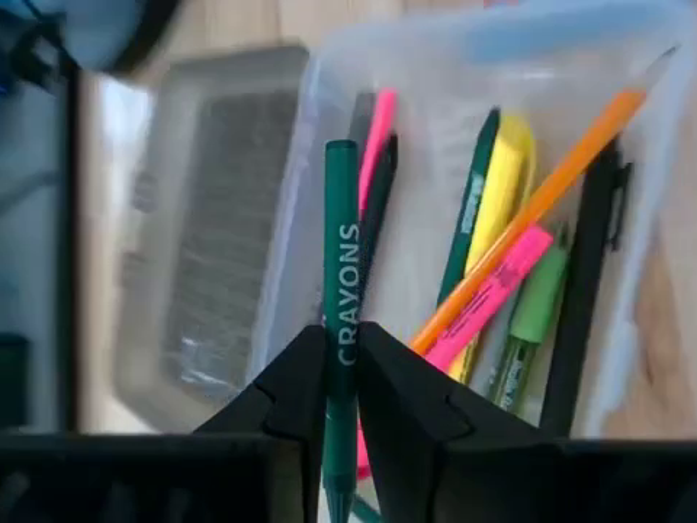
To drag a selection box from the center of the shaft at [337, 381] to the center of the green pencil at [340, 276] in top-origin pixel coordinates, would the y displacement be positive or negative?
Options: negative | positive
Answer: negative
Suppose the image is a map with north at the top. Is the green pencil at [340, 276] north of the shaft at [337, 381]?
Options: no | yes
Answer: yes
